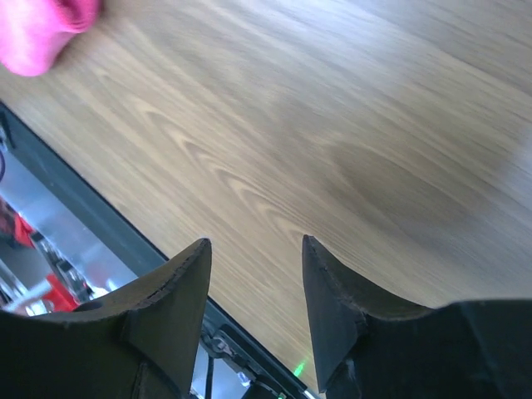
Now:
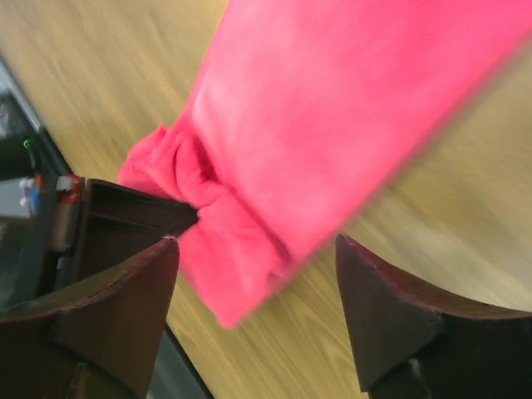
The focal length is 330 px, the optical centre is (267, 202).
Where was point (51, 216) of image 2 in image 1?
moved
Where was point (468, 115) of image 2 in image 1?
out of view
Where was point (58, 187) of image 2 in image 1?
moved
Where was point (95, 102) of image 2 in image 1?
out of view
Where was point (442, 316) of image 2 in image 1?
on the gripper
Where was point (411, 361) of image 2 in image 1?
on the gripper
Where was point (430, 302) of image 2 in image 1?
on the gripper
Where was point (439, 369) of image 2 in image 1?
on the gripper
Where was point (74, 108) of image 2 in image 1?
out of view
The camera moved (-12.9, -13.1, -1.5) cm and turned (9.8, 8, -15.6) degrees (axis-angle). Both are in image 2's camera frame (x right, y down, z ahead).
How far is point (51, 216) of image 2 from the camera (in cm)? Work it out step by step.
Match in image 1: it moved, so can't triangulate
Depth by eye: about 18.5 cm
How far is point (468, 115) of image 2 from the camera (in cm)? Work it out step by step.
Match in image 1: out of view, so can't triangulate
Depth by eye: about 14.3 cm
